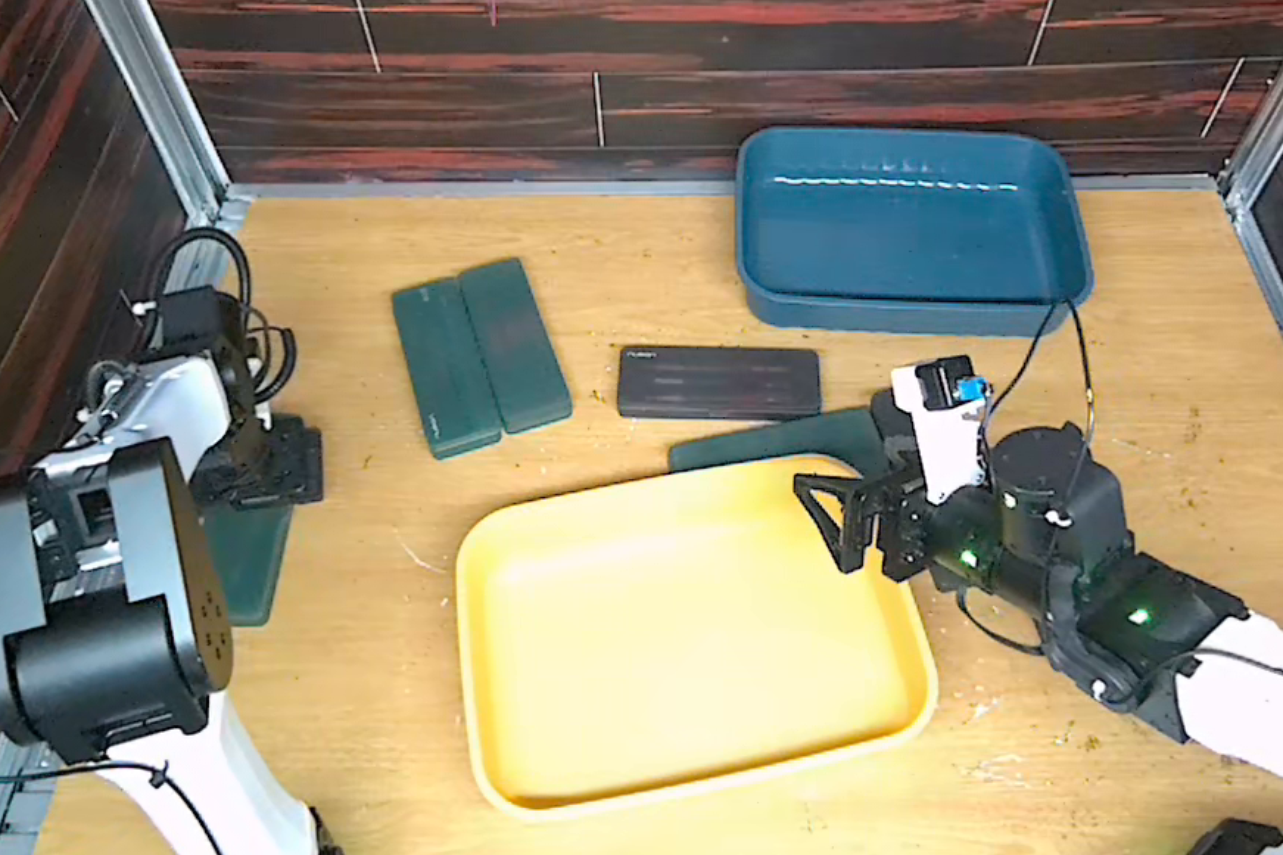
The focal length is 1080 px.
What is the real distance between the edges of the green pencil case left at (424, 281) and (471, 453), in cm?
19.8
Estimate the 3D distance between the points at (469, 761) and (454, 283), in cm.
49.7
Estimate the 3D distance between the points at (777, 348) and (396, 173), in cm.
49.5
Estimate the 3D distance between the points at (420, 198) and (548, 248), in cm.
16.9
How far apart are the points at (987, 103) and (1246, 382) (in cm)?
39.1
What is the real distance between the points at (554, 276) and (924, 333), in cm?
39.0
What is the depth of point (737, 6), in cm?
104.7
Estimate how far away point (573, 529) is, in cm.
90.4
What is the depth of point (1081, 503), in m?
0.591
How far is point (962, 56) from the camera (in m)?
1.110
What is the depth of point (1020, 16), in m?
1.072
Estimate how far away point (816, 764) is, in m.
0.781
